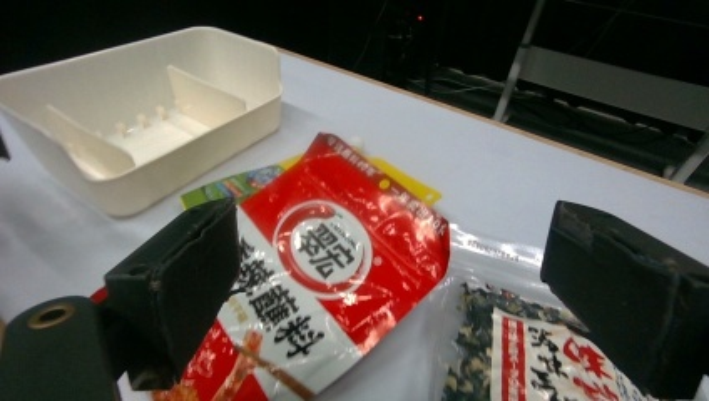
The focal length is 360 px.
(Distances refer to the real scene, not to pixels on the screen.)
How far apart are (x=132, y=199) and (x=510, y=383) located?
31.5 cm

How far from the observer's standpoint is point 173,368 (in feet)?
0.214

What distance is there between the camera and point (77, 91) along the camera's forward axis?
0.356m

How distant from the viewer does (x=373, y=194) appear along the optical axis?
0.906 ft

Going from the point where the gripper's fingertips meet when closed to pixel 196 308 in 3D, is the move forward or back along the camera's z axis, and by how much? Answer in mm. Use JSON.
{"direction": "back", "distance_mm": 41}

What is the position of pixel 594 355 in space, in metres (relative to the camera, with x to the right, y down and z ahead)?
(0.154, 0.099, 0.231)

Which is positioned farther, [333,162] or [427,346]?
[333,162]

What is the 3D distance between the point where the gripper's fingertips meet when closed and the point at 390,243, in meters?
0.145

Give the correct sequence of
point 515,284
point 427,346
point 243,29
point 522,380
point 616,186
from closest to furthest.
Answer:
point 522,380 < point 427,346 < point 515,284 < point 616,186 < point 243,29

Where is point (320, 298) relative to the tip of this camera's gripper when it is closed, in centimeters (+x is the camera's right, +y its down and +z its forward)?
(-3.1, 6.0, 13.3)

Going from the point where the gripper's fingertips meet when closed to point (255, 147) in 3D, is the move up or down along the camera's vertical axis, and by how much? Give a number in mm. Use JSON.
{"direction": "up", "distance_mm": 65}

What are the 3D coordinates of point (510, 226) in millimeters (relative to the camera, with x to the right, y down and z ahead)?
(150, 25, 347)

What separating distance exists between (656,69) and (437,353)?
1.716 metres

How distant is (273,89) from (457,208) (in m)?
0.248

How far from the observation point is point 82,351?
0.049 m

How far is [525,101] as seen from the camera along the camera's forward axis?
77.47 inches

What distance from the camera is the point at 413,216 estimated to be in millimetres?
258

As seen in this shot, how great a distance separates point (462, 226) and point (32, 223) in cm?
37.7

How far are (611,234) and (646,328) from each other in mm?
18

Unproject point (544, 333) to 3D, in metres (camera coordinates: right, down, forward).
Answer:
(0.126, 0.088, 0.239)

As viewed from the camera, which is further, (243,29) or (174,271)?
(243,29)

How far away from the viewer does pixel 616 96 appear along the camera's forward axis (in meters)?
1.463

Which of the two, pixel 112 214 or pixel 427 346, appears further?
pixel 112 214

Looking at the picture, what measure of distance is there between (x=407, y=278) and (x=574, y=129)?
6.220ft

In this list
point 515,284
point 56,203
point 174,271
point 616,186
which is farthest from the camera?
point 616,186

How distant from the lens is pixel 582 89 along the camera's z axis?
59.88 inches

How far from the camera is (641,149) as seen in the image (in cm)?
166.5
